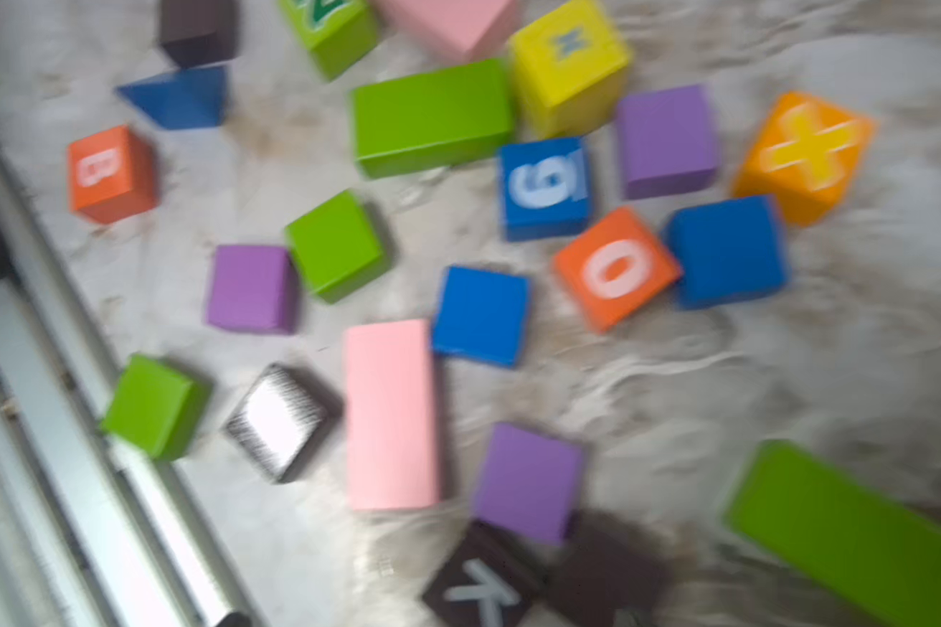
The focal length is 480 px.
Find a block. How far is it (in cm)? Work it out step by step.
Pixel: (848, 536)
Opposite edges: (835, 591), (889, 500)
Apparent size = √((889 − 835)² + (591 − 500)²) = 106 px
Physical size ≈ 2.9 cm
Depth = focal length × physical size ÷ apparent size = 480 × 2.9 ÷ 106 = 13.1 cm
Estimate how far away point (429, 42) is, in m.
0.20
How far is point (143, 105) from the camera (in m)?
0.20
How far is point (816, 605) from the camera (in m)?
0.15
